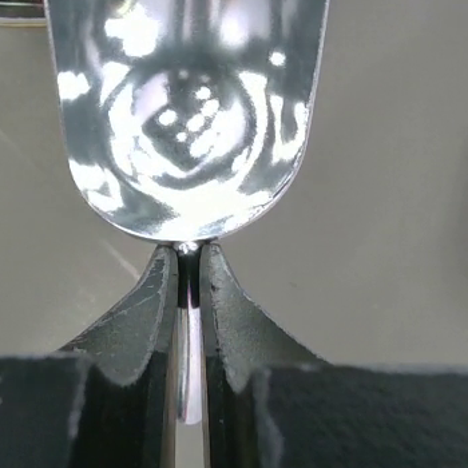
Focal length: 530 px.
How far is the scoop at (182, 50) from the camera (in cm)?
12.4
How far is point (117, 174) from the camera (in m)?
0.124
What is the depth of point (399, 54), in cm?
34.3
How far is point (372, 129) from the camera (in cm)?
34.1
